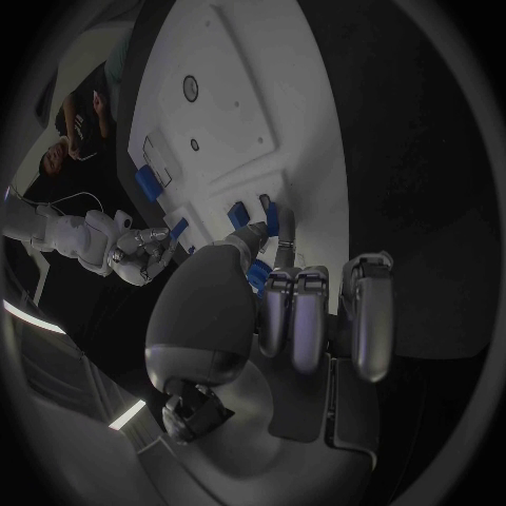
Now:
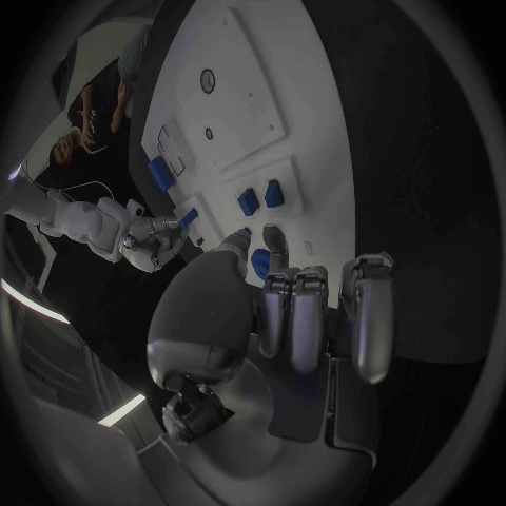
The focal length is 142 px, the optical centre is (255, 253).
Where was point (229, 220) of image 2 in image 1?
[219, 231]
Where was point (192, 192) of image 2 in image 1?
[181, 201]
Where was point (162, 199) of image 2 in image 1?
[152, 207]
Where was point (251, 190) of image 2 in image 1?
[241, 203]
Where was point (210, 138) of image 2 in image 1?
[196, 149]
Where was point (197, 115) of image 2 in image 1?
[181, 125]
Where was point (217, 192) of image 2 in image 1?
[206, 202]
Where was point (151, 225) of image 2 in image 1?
[138, 237]
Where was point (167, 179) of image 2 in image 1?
[155, 188]
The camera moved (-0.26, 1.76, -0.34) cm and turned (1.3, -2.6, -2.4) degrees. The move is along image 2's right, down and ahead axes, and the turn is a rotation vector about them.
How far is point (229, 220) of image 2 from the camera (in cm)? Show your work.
Match in image 1: (219, 231)
Lens distortion: too large to triangulate
Depth ≈ 24.0 cm
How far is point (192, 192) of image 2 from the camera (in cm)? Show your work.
Match in image 1: (181, 201)
Lens distortion: too large to triangulate
Depth ≈ 25.1 cm
